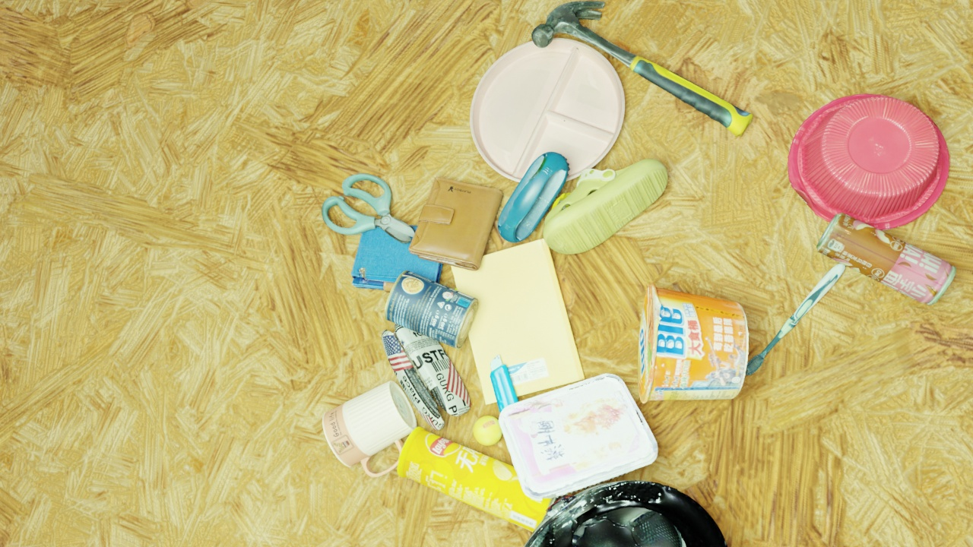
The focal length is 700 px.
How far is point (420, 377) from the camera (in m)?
0.950
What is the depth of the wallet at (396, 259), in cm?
103.6
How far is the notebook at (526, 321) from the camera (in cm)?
98.1
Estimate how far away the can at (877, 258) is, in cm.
87.2
